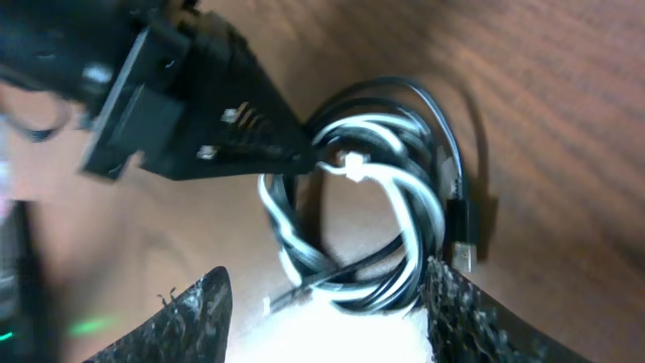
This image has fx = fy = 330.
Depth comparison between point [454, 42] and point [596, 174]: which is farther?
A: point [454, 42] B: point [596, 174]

A: point [454, 42]

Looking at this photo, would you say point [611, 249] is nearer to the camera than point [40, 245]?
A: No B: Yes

B: Yes

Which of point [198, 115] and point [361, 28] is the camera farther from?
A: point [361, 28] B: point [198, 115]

A: point [361, 28]

